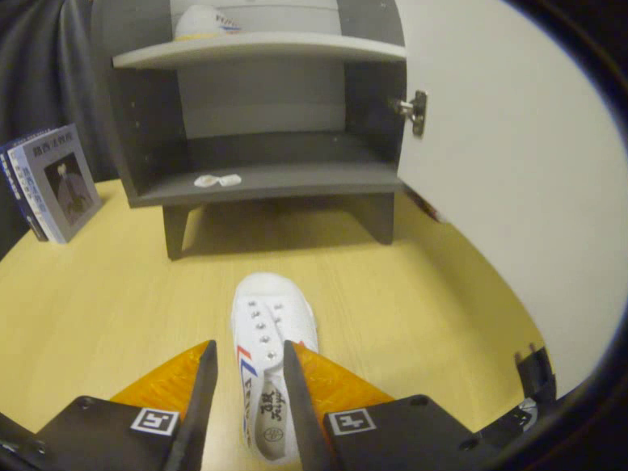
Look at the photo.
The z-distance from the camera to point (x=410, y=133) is 284mm.
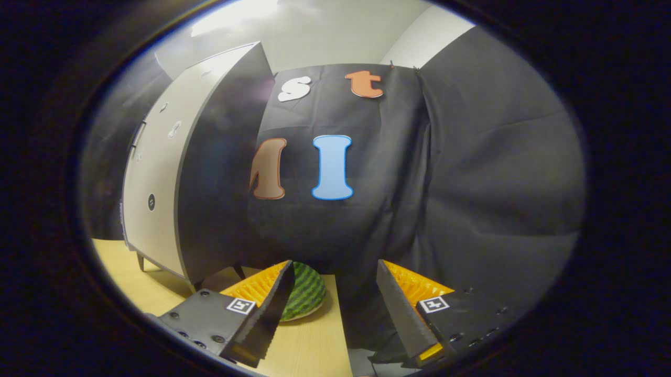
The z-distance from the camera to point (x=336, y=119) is 694mm.
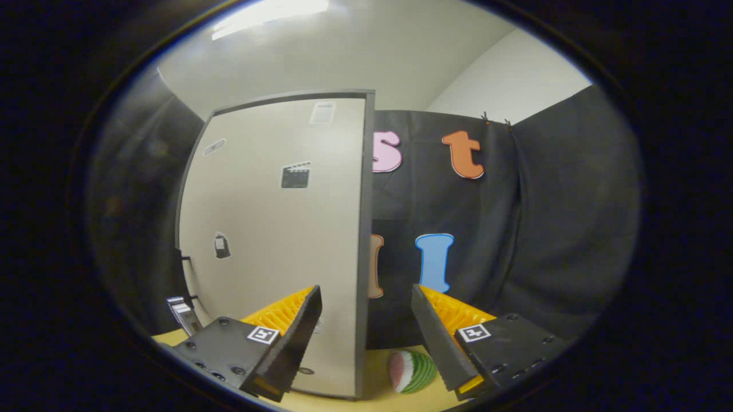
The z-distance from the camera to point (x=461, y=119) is 758mm.
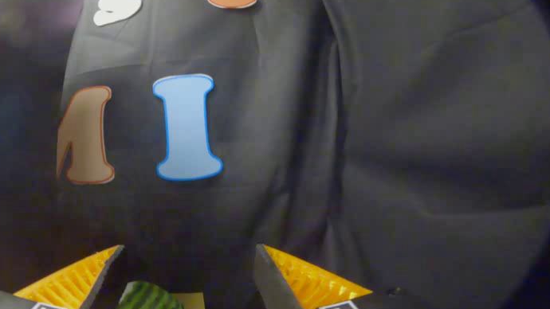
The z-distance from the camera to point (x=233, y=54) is 675mm.
